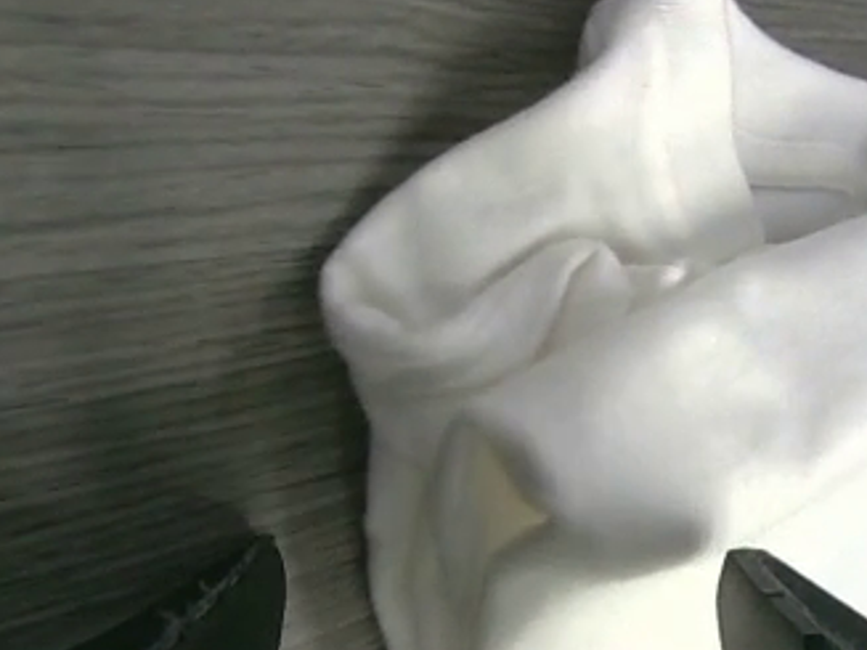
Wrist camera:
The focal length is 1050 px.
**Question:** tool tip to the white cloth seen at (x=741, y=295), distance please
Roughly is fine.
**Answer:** It's 2 inches.

